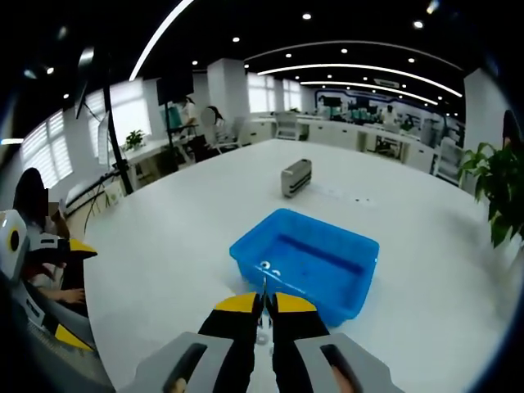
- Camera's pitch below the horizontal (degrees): 29
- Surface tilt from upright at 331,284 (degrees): 90
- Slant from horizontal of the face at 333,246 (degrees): 81
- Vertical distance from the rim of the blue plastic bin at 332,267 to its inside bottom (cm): 5.0
